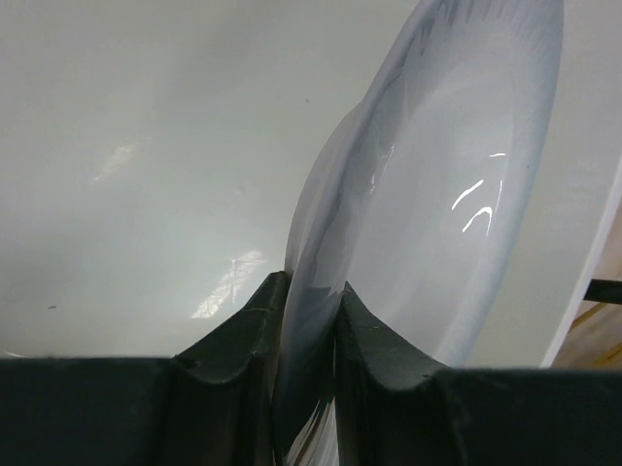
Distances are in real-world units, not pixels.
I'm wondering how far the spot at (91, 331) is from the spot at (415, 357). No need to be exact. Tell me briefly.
It's about 0.23 m.
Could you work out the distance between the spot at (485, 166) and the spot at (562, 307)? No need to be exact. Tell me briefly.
roughly 0.10 m
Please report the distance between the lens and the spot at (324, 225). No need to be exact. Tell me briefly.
Approximately 0.10 m.
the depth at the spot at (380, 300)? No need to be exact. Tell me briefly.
Maybe 0.19 m.
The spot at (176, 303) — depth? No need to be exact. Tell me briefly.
Somewhere near 0.25 m.
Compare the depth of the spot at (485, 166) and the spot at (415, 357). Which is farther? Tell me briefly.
The spot at (485, 166) is further.
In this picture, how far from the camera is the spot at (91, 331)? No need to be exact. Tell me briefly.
0.25 m, roughly.
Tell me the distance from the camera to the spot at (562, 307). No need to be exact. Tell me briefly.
The spot at (562, 307) sits about 0.23 m away.
